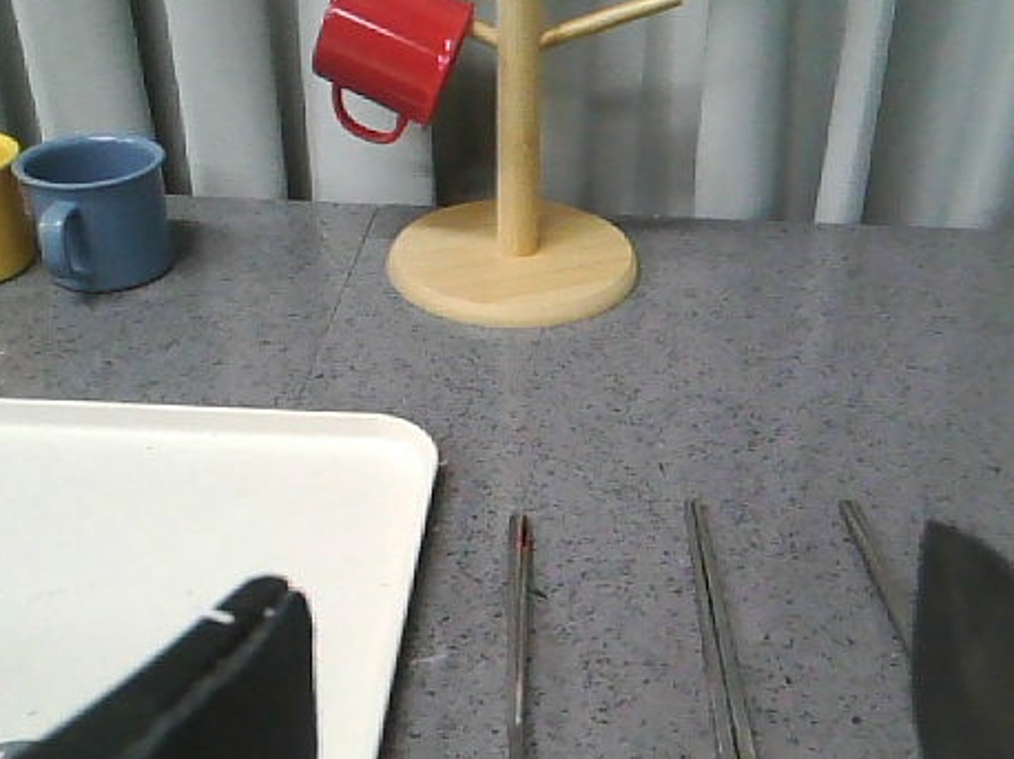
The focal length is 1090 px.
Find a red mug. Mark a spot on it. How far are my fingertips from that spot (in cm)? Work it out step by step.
Where the fingertips would meet: at (627, 647), depth ≈ 11.7 cm
Red mug: at (392, 32), depth ≈ 57.1 cm
Ahead = object depth - fingertip depth = 57.1 - 11.7 = 45.4 cm
Right of the fingertips ≈ -11.1 cm
Down from the fingertips ≈ -19.7 cm
Total distance = √(ahead² + right² + down²) = √(45.4² + (-11.1)² + (-19.7)²) = 50.7 cm
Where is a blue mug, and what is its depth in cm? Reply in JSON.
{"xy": [91, 186], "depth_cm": 57.9}
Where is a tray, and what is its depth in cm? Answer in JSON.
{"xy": [71, 529], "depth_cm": 44.3}
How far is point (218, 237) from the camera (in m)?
0.671
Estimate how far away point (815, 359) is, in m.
0.588
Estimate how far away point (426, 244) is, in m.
0.656
